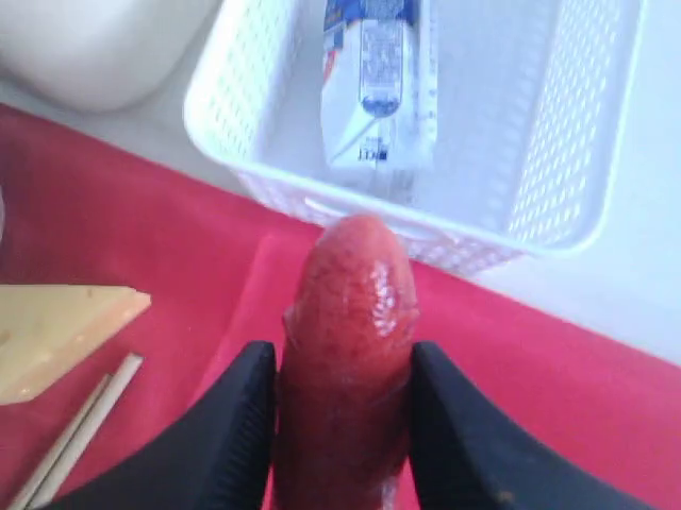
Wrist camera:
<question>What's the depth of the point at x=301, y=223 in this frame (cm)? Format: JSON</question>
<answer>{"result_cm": 24.9}</answer>
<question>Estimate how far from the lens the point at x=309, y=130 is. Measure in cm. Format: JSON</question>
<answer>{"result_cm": 27.1}</answer>
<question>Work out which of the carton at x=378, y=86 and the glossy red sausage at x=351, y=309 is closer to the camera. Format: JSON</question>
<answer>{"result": "glossy red sausage"}</answer>
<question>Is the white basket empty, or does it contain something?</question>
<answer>The white basket contains an item.</answer>
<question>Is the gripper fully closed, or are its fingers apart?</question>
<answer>Fingers apart, around a red object</answer>
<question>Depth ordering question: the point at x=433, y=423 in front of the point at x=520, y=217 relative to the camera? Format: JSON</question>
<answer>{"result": true}</answer>
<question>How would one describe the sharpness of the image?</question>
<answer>Somewhat soft and blurry</answer>
